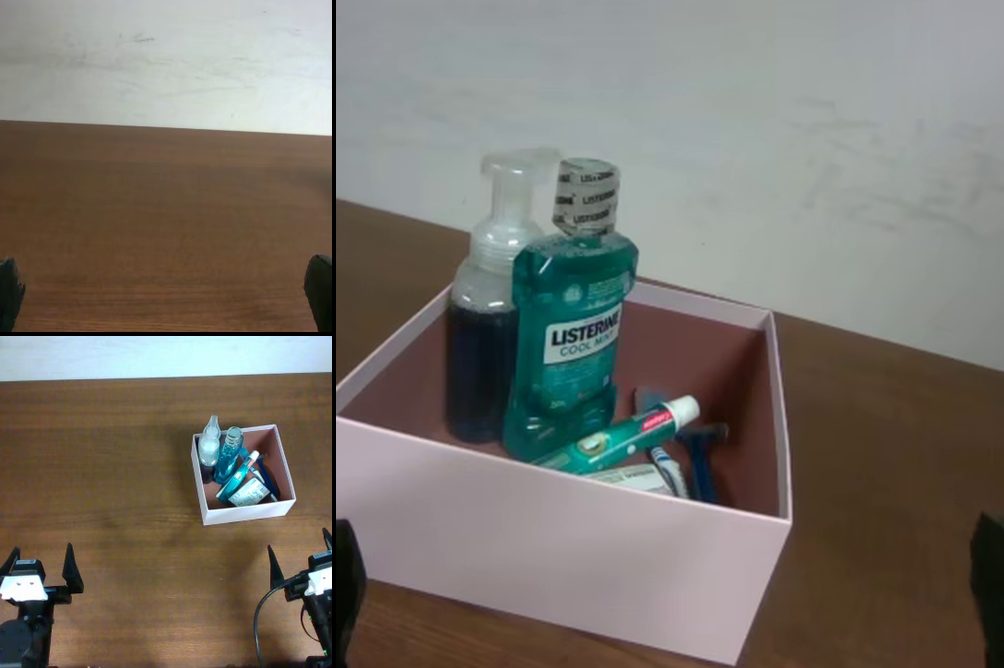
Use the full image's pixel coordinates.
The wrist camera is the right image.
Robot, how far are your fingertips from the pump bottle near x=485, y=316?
25.4 centimetres, roughly.
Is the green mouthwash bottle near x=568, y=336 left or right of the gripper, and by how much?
Probably 4.6 centimetres left.
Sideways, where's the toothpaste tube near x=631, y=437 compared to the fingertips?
1.4 centimetres left, roughly.
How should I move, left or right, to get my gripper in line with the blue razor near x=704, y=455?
Looks like right.
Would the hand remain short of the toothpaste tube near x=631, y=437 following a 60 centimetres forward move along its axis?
no
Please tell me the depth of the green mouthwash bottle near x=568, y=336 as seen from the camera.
Somewhere near 32.3 centimetres.
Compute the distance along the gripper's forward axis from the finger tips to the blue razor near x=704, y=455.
I'd say 25.3 centimetres.
